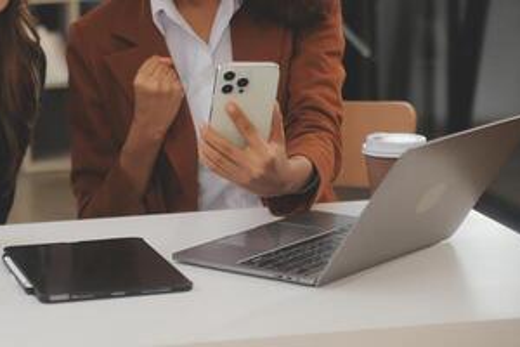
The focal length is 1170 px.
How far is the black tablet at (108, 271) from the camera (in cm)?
128.8
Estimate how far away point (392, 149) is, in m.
1.537
